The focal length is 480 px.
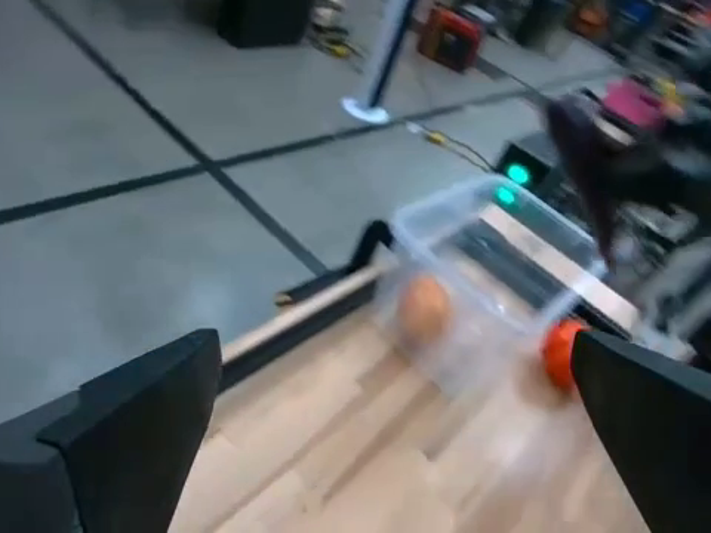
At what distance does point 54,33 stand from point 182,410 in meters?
3.366

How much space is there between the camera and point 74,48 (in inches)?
104.00

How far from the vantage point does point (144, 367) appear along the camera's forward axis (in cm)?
8.3

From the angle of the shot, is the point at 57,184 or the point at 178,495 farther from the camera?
the point at 57,184

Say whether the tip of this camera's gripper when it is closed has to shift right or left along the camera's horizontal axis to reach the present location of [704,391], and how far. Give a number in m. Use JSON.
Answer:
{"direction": "right", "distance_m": 0.043}

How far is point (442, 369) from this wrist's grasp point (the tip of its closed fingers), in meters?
0.448

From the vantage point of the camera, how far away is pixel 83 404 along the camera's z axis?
6.9 cm

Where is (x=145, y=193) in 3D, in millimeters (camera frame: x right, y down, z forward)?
(-862, -302, 1976)

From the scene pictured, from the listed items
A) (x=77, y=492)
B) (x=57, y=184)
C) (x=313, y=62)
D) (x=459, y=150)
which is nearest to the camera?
(x=77, y=492)

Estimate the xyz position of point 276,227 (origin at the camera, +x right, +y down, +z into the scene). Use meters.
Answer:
(-0.338, -0.167, 2.057)

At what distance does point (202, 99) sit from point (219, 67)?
18.88 inches

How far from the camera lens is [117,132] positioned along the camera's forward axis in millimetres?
2213

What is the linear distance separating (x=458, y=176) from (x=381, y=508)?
2653 millimetres

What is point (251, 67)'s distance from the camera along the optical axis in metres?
3.131

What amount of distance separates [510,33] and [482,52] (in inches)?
26.05

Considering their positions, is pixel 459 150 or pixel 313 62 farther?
pixel 313 62

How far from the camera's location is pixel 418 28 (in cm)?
446.8

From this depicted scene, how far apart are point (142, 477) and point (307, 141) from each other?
2.705m

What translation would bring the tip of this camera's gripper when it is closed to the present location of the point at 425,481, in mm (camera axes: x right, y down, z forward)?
(57, 188, 351)

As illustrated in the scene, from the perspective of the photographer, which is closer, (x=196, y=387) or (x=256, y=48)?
(x=196, y=387)

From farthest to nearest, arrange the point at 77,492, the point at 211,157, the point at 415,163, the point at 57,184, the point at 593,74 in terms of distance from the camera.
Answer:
the point at 593,74 → the point at 415,163 → the point at 211,157 → the point at 57,184 → the point at 77,492

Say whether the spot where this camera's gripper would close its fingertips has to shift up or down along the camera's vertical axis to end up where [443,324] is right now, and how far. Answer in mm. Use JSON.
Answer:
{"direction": "down", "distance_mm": 42}

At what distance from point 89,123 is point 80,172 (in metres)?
0.388

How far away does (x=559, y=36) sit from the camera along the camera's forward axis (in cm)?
513.5

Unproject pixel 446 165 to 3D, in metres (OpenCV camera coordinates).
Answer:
(0.564, -0.627, 2.968)

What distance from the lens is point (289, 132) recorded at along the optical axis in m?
2.675

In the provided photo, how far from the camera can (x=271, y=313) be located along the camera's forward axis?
1.706 meters
